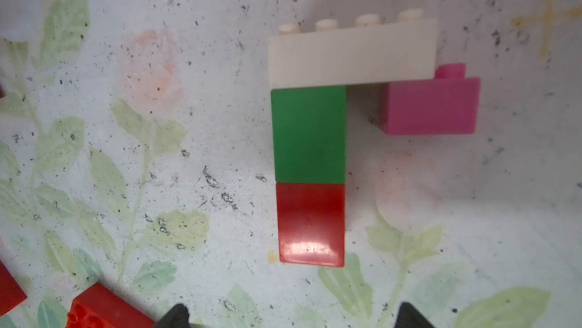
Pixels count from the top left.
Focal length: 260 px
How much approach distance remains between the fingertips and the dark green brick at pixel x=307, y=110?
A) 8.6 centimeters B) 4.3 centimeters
B) 4.3 centimeters
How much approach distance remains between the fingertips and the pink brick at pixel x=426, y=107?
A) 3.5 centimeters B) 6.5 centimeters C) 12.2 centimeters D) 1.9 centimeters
A) 3.5 centimeters
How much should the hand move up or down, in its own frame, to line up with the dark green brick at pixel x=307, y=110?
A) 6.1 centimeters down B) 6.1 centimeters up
B) 6.1 centimeters up
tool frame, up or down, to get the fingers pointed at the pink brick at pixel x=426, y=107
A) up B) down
A) up
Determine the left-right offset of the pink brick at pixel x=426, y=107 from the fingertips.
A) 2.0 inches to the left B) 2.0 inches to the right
B) 2.0 inches to the right
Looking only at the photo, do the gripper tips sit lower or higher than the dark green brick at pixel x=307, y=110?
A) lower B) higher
A) lower
